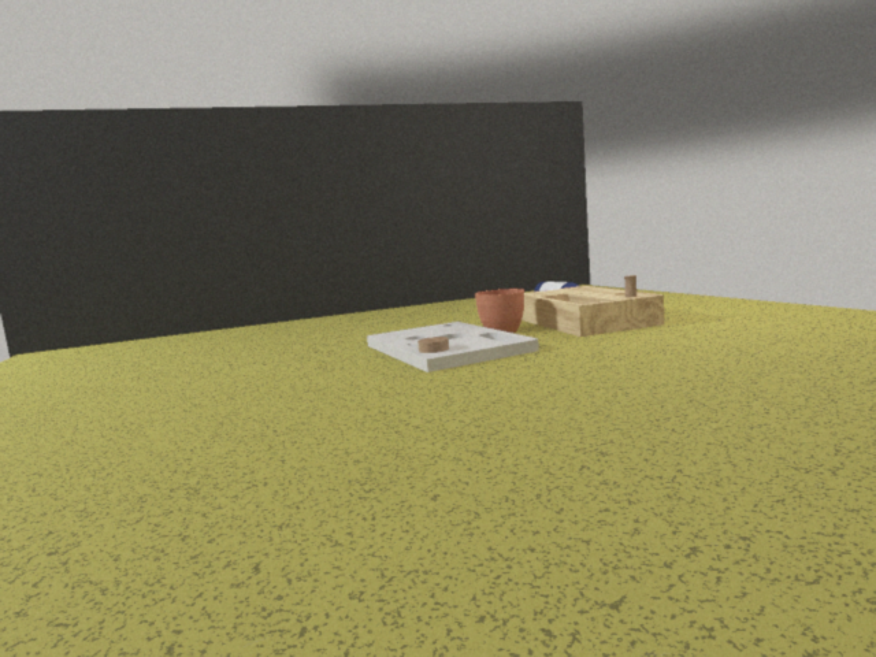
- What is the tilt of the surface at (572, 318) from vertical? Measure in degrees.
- 0 degrees
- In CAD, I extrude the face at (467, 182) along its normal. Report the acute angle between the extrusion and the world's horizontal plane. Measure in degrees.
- 0 degrees
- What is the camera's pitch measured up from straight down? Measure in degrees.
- 81 degrees
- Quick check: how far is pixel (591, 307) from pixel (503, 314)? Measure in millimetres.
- 121 mm
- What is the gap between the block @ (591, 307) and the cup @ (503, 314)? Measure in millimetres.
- 31 mm
